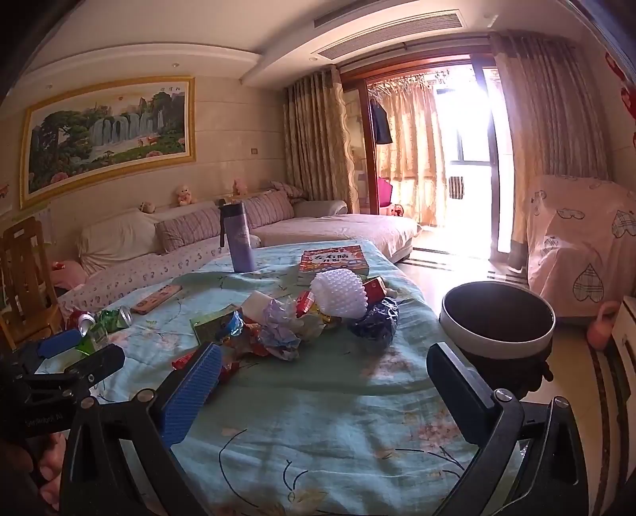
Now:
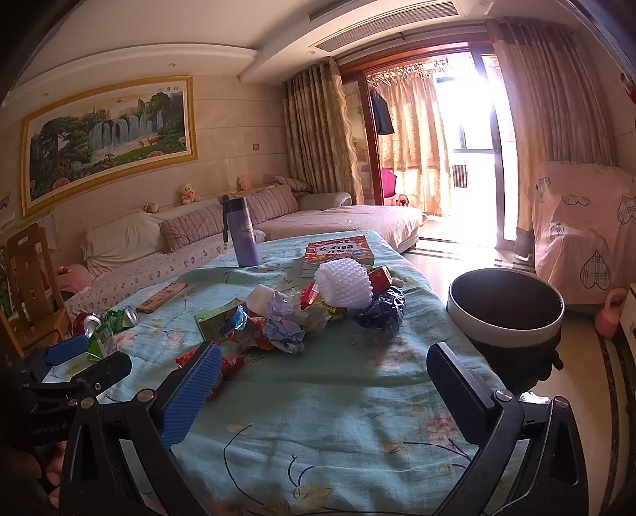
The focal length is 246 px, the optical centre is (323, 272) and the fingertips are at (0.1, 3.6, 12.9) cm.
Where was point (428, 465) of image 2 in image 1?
[420, 471]
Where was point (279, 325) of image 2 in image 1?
[275, 332]
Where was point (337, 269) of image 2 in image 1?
[333, 279]
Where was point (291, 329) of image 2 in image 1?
[286, 336]
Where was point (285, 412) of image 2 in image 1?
[279, 417]
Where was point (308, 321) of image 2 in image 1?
[303, 329]
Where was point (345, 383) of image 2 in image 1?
[339, 390]
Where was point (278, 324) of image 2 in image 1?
[274, 331]
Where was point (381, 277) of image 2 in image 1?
[375, 288]
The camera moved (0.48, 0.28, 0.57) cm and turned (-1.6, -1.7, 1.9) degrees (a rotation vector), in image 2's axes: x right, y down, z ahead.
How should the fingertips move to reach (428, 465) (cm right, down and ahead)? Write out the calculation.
In image 1: (420, 471)
Lens distortion: too large to triangulate
Depth by eye ~ 13.4 cm
Right of the camera ~ 8.3 cm
Down from the camera ~ 15.2 cm
From the fingertips = (right, down, depth) - fingertips = (8.3, 15.2, 13.4) - (0.1, 3.6, 12.9) = (8.2, 11.6, 0.5) cm
Would closing now pinch that exact spot? no
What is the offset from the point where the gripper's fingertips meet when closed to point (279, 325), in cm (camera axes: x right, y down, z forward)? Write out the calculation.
In image 1: (275, 332)
Lens distortion: small
With the camera's turn undone = (275, 332) rotated by (1.6, 1.7, -1.9) degrees = (285, 326)
Parallax in x = 285 - 279 = 6 px, too small to triangulate
Depth by eye ~ 28.7 cm
Right of the camera ~ -5.3 cm
Down from the camera ~ 6.3 cm
From the fingertips = (right, down, depth) - fingertips = (-5.3, 6.3, 28.7) - (0.1, 3.6, 12.9) = (-5.4, 2.7, 15.8) cm
Would closing now pinch that exact spot? no
